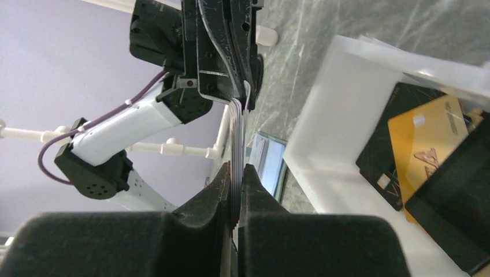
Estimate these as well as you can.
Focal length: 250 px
- Suppose two copies of the black card @ column 411, row 95 slid sideways at the same speed in opposite directions. Which way, left or right, is the one that exits the photo last going?
1: right 2: left
- 2
- Camera's-eye view: which sideways move, left or right, would carry the gripper clear of the gold card @ column 427, row 130?
1: left 2: right
- 1
